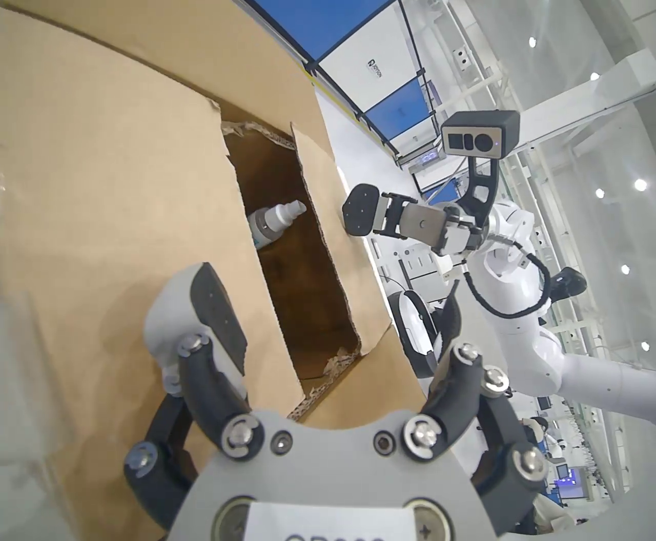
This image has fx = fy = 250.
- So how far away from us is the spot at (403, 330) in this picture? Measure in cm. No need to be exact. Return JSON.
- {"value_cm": 181}
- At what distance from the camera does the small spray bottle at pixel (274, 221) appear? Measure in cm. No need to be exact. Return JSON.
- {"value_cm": 26}
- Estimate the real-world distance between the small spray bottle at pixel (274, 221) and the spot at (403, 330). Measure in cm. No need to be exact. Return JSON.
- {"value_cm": 173}
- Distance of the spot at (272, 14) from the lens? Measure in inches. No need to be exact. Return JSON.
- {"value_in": 76}
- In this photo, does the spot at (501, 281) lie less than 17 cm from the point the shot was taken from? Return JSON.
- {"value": false}
